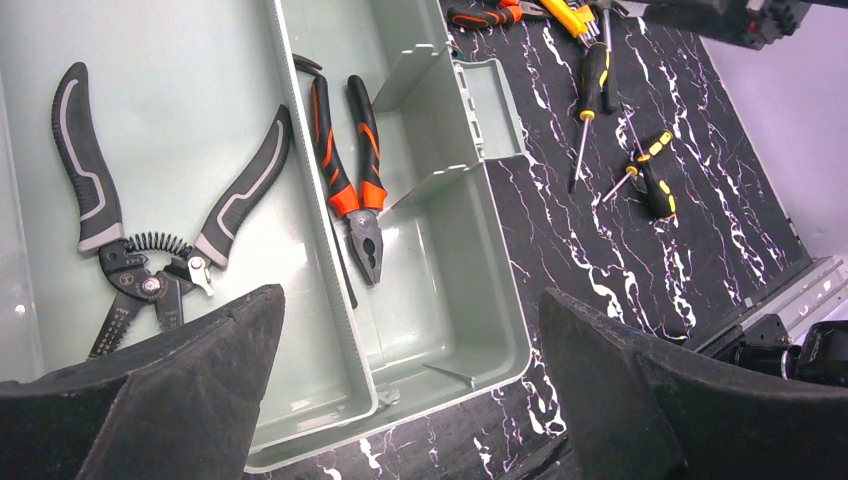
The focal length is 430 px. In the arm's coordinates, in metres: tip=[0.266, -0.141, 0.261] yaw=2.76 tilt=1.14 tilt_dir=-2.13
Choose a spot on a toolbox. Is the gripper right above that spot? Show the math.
Toolbox: pixel (384, 360)
Going straight down, the gripper lands at: (354, 311)
Error right in the image ≈ 0.067 m
Error up in the image ≈ -0.029 m
Image right, in the arm's axes = (cos(yaw), sin(yaw)) = (cos(2.76), sin(2.76)) = (-0.928, 0.372)
Image up, in the arm's axes = (-sin(yaw), cos(yaw)) = (-0.372, -0.928)
Move = error right · image right + error up · image up = 0.067 · (-0.928, 0.372) + (-0.029) · (-0.372, -0.928) = (-0.051, 0.052) m
New position = tip + move = (0.266, -0.141) + (-0.051, 0.052) = (0.215, -0.089) m
Distance to move = √((-0.051)² + 0.052²) = 0.073 m
Lined up (within 0.02 m)? 0.073 ≥ 0.02, so no
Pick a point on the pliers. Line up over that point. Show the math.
Pliers: pixel (142, 287)
Going straight down, the gripper lands at: (354, 311)
Error right in the image ≈ -0.103 m
Error up in the image ≈ 0.010 m
Image right, in the arm's axes = (cos(yaw), sin(yaw)) = (cos(2.76), sin(2.76)) = (-0.928, 0.372)
Image up, in the arm's axes = (-sin(yaw), cos(yaw)) = (-0.372, -0.928)
Move = error right · image right + error up · image up = -0.103 · (-0.928, 0.372) + 0.010 · (-0.372, -0.928) = (0.092, -0.048) m
New position = tip + move = (0.266, -0.141) + (0.092, -0.048) = (0.358, -0.189) m
Distance to move = √(0.092² + (-0.048)²) = 0.104 m
Already lined up (within 0.02 m)? 0.104 ≥ 0.02, so no
